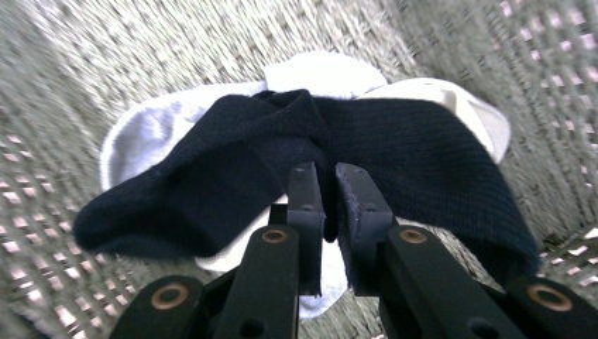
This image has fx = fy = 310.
- the spot at pixel (x=43, y=314) depth estimate (centimeters): 13
- measured depth of the cloth located at (x=325, y=75) (centimeters): 16
- sensor-to-spot at pixel (x=129, y=163) distance (centimeters): 16
- nearest pick (the spot at pixel (x=284, y=64), the spot at pixel (x=404, y=256)): spot at pixel (x=404, y=256)
- the spot at pixel (x=325, y=78) depth value (centimeters): 16
- viewer distance to the spot at pixel (x=45, y=82) (centimeters): 17
- 3D distance between the cloth located at (x=325, y=75) and the spot at pixel (x=43, y=314) (centimeters): 17
